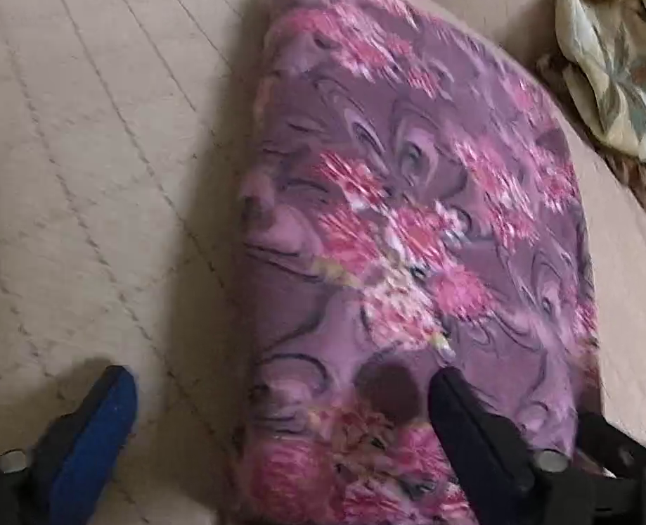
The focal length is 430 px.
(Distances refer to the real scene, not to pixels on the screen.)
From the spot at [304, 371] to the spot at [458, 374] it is 4.0 cm.
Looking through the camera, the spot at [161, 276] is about 13.5 cm away.
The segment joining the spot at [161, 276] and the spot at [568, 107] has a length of 56.2 cm.
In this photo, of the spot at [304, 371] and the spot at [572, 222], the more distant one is the spot at [572, 222].
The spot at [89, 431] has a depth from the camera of 7.8 cm.
